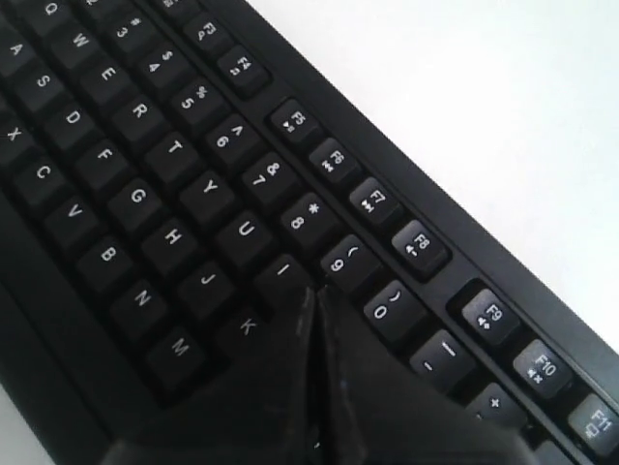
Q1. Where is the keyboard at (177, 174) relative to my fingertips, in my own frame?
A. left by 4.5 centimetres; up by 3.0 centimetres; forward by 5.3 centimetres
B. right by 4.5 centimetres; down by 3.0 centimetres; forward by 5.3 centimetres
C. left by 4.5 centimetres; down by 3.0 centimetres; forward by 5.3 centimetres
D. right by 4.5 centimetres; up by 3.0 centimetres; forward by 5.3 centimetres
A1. A.

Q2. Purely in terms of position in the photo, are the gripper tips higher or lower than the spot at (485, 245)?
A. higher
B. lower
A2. B.

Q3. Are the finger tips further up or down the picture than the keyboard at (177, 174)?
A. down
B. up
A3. A.

